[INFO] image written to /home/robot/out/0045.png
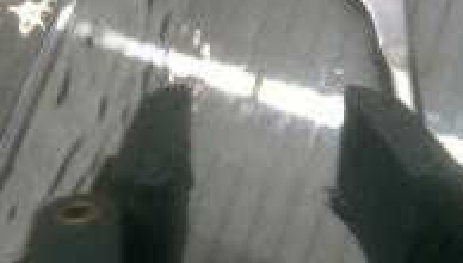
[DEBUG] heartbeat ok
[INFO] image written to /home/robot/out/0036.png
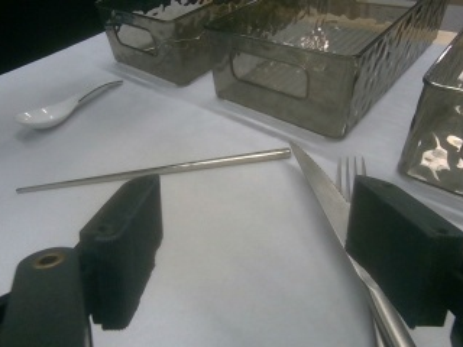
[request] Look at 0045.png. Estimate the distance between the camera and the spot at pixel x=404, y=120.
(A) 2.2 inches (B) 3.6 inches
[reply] B
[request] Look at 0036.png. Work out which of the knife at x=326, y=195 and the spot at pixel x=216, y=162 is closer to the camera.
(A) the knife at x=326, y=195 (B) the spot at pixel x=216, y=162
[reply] A
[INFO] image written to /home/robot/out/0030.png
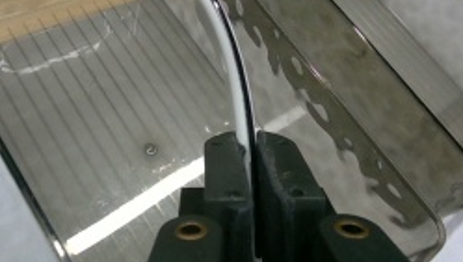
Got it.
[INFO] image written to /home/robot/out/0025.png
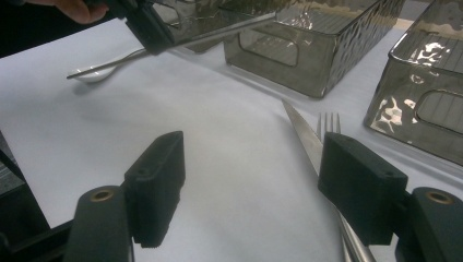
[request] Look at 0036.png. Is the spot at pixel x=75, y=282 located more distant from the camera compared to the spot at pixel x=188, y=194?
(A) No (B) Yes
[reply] A
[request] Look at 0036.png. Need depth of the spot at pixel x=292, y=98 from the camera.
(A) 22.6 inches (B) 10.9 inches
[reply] B
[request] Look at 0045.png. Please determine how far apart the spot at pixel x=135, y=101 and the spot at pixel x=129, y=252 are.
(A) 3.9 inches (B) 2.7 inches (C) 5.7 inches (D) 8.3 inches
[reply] A
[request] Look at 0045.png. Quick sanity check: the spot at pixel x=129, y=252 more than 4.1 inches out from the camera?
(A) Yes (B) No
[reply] B
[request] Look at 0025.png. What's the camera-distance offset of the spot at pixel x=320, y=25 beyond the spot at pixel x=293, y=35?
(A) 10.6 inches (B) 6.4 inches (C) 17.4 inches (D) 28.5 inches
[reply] B
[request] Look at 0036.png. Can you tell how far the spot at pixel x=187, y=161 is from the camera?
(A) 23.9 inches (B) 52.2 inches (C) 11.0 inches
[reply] C
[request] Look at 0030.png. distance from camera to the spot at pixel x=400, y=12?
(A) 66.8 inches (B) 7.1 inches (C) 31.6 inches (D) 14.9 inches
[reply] D
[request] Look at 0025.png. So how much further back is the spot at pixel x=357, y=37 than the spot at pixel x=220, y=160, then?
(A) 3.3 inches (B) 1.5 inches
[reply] B
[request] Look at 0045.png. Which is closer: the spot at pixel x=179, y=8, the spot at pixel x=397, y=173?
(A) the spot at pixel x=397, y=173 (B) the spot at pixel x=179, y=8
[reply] A
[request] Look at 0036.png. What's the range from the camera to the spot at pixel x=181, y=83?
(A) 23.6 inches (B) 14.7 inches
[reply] B
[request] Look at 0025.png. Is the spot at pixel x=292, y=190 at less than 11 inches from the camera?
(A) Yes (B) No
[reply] A
